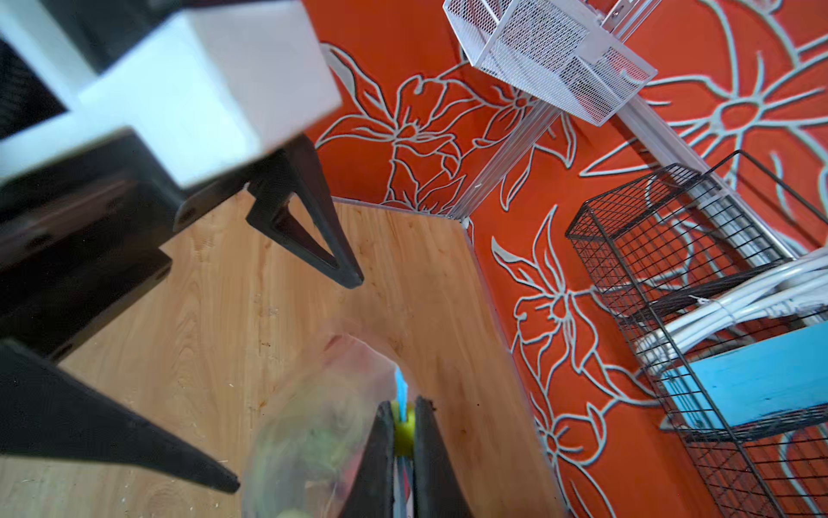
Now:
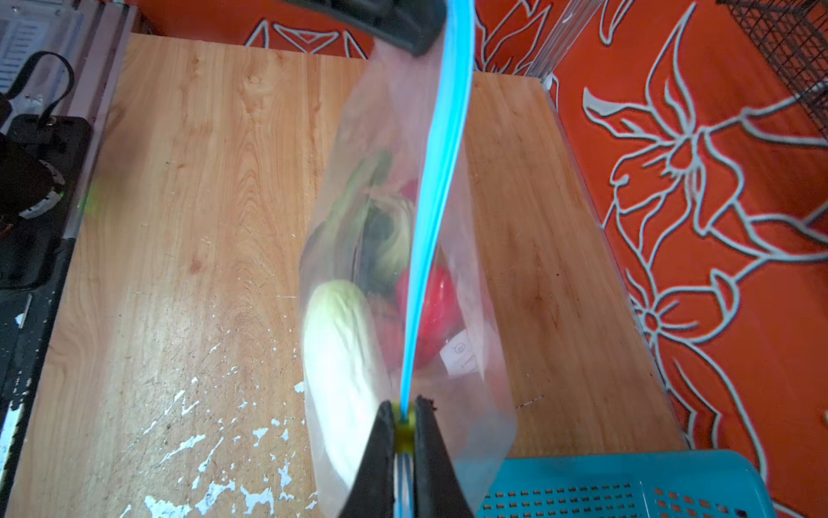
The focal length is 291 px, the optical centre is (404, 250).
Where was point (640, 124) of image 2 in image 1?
[531, 276]
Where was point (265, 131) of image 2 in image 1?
[212, 270]
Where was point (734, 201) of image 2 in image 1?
[594, 350]
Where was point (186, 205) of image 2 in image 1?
[109, 358]
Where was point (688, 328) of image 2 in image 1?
[576, 451]
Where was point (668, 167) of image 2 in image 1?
[551, 314]
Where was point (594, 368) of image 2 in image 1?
[510, 500]
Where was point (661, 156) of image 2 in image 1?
[547, 304]
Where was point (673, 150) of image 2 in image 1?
[553, 301]
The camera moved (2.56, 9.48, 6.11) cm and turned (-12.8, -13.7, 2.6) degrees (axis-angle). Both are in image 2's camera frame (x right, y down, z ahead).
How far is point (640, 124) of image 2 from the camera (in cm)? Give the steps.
Same point in image 1: (531, 276)
Lens distortion: small, but non-square pixels can throw off triangulation
Depth: about 45.7 cm
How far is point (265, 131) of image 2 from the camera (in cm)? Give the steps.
Same point in image 1: (212, 270)
Lens distortion: small, but non-square pixels can throw off triangulation
Depth: about 41.8 cm
